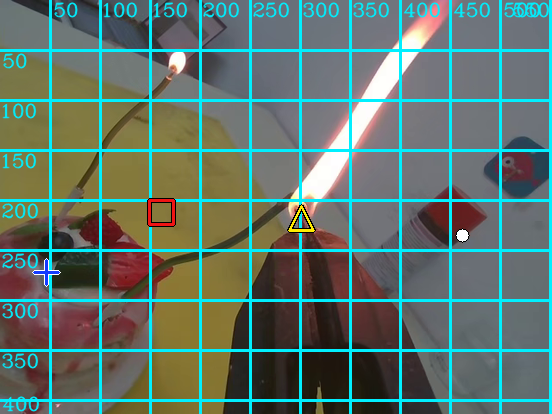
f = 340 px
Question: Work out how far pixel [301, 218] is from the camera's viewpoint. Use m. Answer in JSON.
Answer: {"estimate_m": 0.11}

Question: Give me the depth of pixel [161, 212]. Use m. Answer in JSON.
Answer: {"estimate_m": 0.35}

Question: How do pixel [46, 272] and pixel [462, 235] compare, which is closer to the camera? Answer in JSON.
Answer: {"estimate": "pixel [46, 272]"}

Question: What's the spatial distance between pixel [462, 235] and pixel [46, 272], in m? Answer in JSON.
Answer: {"estimate_m": 0.46}

